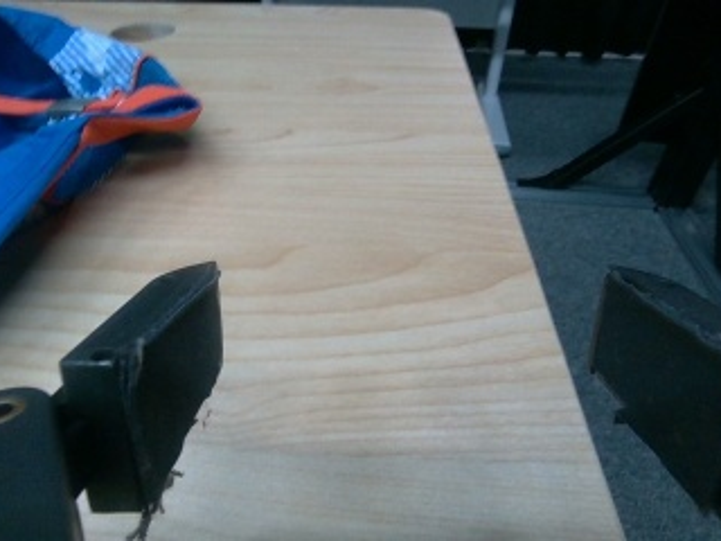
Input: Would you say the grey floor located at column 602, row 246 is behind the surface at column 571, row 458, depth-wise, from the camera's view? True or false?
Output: true
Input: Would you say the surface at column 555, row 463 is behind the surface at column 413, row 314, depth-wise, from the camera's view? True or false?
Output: false
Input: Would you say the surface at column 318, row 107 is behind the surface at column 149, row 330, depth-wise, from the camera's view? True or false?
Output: true
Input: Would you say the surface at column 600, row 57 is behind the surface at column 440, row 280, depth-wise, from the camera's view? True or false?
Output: true
